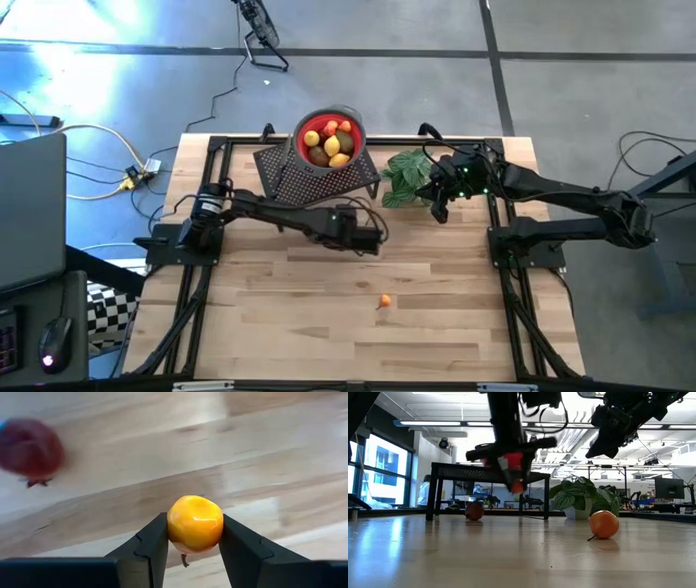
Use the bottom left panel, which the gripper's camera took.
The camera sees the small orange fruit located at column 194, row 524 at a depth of 80 millimetres.
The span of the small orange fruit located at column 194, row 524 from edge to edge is 30 millimetres.
